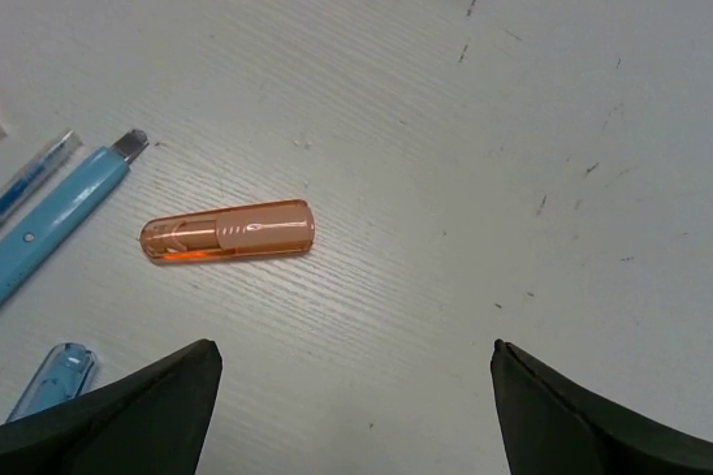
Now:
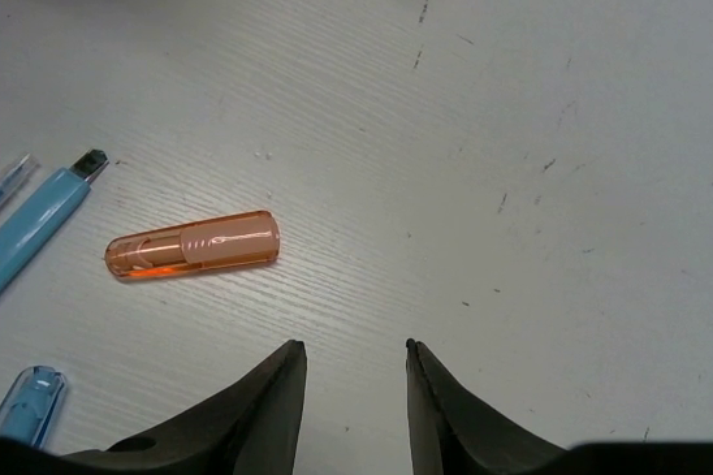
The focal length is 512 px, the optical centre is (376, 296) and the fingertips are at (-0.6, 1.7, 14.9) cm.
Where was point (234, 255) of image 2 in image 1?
[268, 243]
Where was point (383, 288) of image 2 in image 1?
[415, 285]
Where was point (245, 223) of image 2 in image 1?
[281, 211]
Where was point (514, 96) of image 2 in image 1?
[560, 96]
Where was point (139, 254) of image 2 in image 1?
[174, 237]
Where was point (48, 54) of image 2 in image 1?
[94, 31]
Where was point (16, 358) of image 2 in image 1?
[48, 334]
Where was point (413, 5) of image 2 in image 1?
out of view
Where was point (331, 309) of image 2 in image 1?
[361, 303]
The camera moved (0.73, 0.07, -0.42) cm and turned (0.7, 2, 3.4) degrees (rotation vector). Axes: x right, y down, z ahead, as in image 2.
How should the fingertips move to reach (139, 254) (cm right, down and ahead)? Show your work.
Match in image 1: (174, 237)
Lens distortion: small
Without the rotation = (174, 237) rotated by (-0.7, -2, -3.4) degrees = (150, 255)
Disparity in x = 150 - 139 = 11 px
Pixels from centre = 150 - 376 = -226 px
Depth = (focal length · move right - pixels from centre · move ahead) / disparity = (512 · 0.73 - (-226) · (-0.42)) / 11 = (373.76 - 94.92) / 11 = 278.84 / 11 = 25.3 cm
Right of the camera = (x - centre x) · depth / focal length = (139 - 376) · 25.3 / 512 = -11.7 cm
Down from the camera = (y - centre y) · depth / focal length = (254 - 296) · 25.3 / 512 = -2.1 cm
Offset = (right, down, depth) - fingertips = (-11.7, -2.1, 25.3) - (-0.6, 1.7, 14.9) = (-11.1, -3.8, 10.4) cm
Between the fingers? no
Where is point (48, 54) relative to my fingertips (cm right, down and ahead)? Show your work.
Match in image 1: (94, 31)
Lens distortion: small, but the shift is too small to rely on once the turn is undone
Depth by eye ≈ 26.5 cm
Right of the camera ≈ -17.2 cm
Down from the camera ≈ -12.8 cm
Offset = (right, down, depth) - fingertips = (-17.2, -12.8, 26.5) - (-0.6, 1.7, 14.9) = (-16.6, -14.5, 11.6) cm
Between the fingers? no
